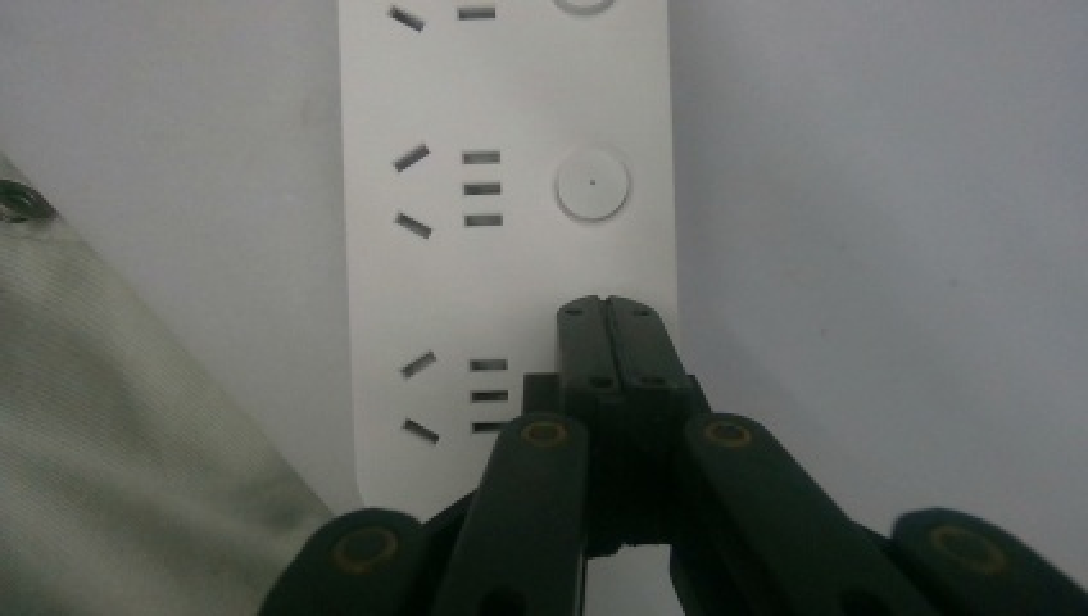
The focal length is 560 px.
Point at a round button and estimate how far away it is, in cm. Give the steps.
Pixel: (591, 180)
Edge pixels: (558, 184), (627, 184)
Size in pixels = 627 − 558 = 69 px
Physical size ≈ 1.4 cm
Depth = focal length × physical size ÷ size in pixels = 560 × 1.4 ÷ 69 = 11.4 cm
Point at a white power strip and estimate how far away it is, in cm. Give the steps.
Pixel: (509, 119)
Edge pixels: (351, 260), (674, 249)
Size in pixels = √((674 − 351)² + (260 − 249)²) = 323 px
Physical size ≈ 6.6 cm
Depth = focal length × physical size ÷ size in pixels = 560 × 6.6 ÷ 323 = 11.4 cm
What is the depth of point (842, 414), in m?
0.143
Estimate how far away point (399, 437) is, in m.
0.114
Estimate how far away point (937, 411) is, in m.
0.143
